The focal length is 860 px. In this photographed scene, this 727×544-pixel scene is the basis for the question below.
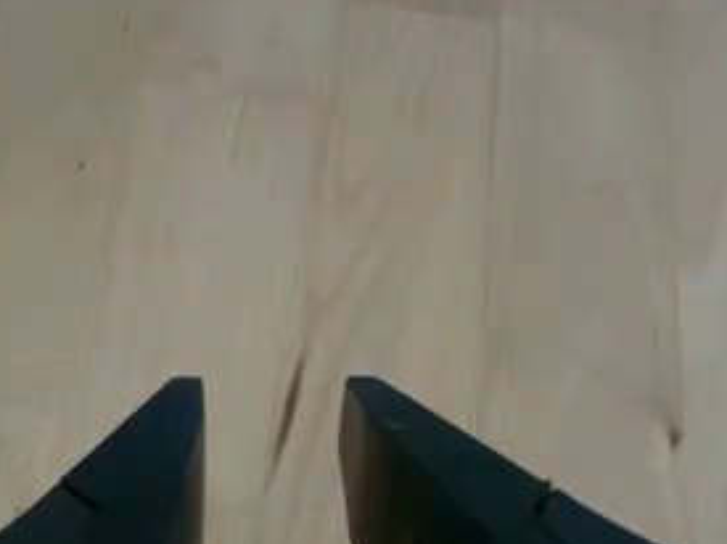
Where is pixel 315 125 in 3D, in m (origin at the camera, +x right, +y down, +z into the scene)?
(-0.014, -0.039, 0.233)

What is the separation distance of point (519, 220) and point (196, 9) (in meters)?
0.107

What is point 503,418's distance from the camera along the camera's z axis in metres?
0.208

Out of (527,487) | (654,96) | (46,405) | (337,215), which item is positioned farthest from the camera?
(654,96)

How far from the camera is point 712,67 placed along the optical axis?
26.8 centimetres

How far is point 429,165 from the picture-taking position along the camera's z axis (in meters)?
0.234

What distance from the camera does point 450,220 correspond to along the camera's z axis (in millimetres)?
229

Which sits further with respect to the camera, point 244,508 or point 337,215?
point 337,215

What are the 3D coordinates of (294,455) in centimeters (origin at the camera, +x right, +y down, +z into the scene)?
(-1.6, 4.1, 19.4)

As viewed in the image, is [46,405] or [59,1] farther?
[59,1]

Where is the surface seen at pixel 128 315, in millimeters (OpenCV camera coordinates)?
(-56, 10, 199)

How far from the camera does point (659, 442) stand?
21.4cm

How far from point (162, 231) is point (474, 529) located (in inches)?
6.13

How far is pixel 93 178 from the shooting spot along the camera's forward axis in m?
0.212

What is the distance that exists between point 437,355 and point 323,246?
0.038 m

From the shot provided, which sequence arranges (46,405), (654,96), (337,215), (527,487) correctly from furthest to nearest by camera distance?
1. (654,96)
2. (337,215)
3. (46,405)
4. (527,487)

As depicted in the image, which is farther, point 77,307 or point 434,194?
point 434,194

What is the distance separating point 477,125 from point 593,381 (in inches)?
2.93

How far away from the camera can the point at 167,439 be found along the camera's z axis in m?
0.083

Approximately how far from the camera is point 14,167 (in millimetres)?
209

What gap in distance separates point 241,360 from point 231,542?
42 millimetres

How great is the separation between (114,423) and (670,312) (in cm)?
13.9

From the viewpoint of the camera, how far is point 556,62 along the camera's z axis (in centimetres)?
25.8
